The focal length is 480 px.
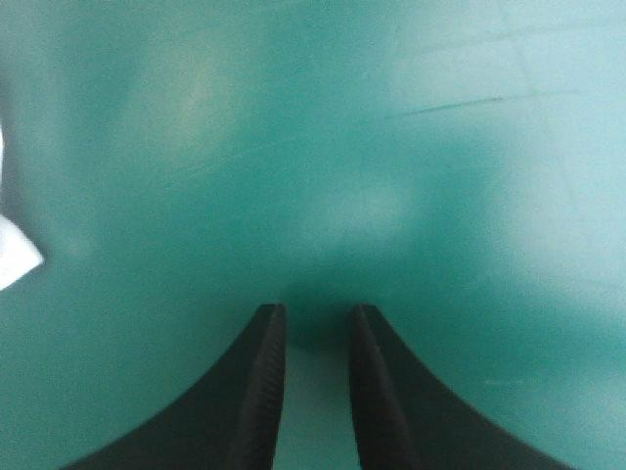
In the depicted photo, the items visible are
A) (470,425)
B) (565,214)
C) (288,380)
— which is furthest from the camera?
(288,380)

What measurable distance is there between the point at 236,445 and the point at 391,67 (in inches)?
3.14

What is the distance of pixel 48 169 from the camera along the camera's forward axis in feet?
0.438

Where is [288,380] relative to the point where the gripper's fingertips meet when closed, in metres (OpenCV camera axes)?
(-0.007, 0.011, 0.003)

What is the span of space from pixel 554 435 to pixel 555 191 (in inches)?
2.14

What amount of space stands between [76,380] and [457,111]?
128 mm

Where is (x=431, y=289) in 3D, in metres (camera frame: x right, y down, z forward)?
(0.028, 0.018, 0.111)

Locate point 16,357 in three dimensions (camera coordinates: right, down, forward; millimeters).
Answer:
(-88, 44, 146)

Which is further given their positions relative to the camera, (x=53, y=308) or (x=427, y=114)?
(x=53, y=308)

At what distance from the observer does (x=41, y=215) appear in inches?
5.37

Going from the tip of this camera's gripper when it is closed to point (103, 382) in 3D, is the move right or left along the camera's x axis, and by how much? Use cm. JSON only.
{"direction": "left", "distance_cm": 6.1}

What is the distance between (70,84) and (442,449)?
12.1 centimetres

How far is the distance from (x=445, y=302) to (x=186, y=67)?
0.083 m

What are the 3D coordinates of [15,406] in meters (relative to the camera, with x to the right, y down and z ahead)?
(-0.091, 0.059, 0.149)

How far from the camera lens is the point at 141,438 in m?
0.066

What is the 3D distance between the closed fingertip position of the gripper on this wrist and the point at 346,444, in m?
0.027

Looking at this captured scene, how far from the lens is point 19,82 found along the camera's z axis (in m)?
0.132

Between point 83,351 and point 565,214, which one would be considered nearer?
point 565,214

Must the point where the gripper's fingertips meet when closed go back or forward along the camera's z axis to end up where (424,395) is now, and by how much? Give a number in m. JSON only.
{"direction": "back", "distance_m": 0.043}

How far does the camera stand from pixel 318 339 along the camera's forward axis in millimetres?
121

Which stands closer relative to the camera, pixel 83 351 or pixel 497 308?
pixel 497 308

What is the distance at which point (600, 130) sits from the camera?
0.319 ft

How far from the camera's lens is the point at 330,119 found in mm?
111

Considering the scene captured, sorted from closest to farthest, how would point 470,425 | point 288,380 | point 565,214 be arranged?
1. point 470,425
2. point 565,214
3. point 288,380

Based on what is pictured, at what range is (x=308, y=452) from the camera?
0.414 feet

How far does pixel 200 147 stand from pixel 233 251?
27 mm

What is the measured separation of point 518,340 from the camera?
0.353 feet
